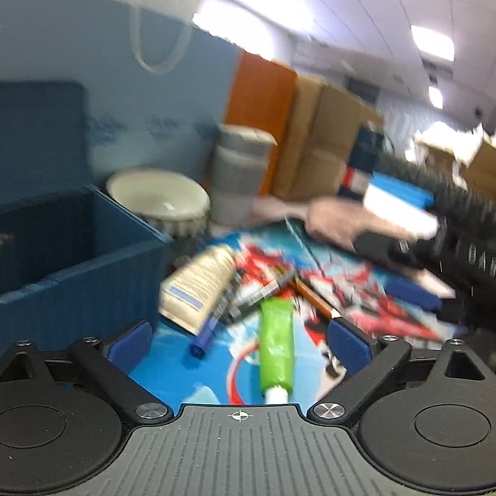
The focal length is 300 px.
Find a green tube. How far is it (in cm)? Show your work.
Pixel: (275, 344)
Edge pixels: (258, 349), (295, 348)
Apparent span = sqrt((295 - 258)**2 + (349 - 348)**2) = 37 px
Actual span ~ 3.2 cm
Depth = focal length * actual span / apparent span = 300 * 3.2 / 37 = 25.9 cm
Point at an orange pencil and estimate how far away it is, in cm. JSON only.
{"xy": [316, 299], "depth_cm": 33.4}
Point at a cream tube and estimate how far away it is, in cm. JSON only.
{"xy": [200, 285], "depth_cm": 28.4}
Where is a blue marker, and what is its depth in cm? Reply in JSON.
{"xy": [206, 332], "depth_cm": 24.8}
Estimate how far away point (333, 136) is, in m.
0.63
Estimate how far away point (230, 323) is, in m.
0.28
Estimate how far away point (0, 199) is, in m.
0.17
